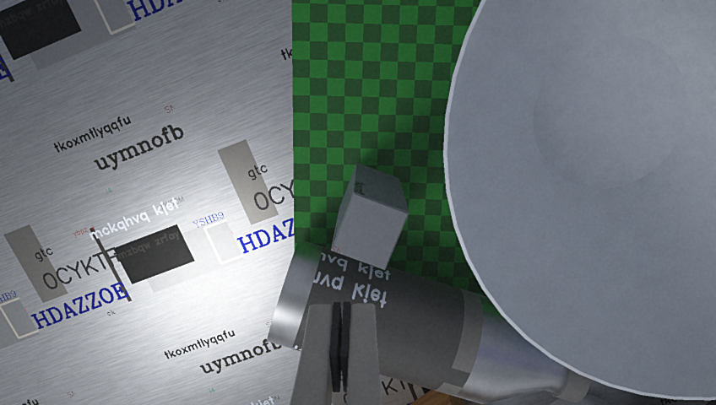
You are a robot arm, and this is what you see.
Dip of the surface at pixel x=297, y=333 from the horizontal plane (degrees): 16 degrees
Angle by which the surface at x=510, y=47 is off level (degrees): 53 degrees
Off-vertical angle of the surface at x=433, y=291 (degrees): 16 degrees
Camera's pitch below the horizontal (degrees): 76 degrees
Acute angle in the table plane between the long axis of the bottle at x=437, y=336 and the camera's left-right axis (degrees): 18 degrees
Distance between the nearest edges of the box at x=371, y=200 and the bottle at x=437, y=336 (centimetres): 1.7 centimeters
